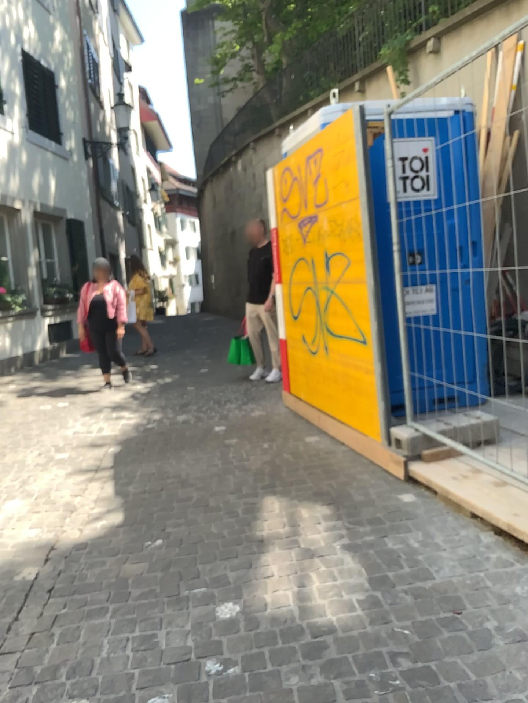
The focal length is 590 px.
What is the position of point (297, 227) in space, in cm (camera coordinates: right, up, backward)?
(25, 96, -462)

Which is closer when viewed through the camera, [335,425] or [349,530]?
[349,530]

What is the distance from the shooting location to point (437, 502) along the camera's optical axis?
3.02 m

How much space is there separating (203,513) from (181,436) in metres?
1.58

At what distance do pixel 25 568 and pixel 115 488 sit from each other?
0.99 meters

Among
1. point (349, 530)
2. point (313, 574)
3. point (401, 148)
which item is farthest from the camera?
point (401, 148)

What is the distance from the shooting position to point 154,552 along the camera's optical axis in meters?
2.81

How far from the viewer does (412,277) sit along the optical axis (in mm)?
4316

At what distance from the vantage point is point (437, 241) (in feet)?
14.1

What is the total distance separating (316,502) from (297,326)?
1.99 metres

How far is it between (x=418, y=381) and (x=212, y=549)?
2274 millimetres

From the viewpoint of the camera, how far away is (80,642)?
2154 millimetres

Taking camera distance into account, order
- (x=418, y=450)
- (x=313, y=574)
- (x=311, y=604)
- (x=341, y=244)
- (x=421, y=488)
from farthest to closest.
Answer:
(x=341, y=244)
(x=418, y=450)
(x=421, y=488)
(x=313, y=574)
(x=311, y=604)

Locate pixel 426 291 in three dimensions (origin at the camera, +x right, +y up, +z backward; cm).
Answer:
(119, 43, -435)

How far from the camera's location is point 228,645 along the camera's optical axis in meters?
2.06

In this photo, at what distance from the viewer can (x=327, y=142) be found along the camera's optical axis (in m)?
3.86

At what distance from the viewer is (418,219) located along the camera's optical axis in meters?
4.27

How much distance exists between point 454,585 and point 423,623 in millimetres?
279

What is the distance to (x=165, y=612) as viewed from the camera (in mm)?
2301

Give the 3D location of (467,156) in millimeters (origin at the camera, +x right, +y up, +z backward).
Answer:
(1473, 1406, -4277)

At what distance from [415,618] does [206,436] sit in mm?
2760

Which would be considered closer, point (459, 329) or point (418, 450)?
point (418, 450)
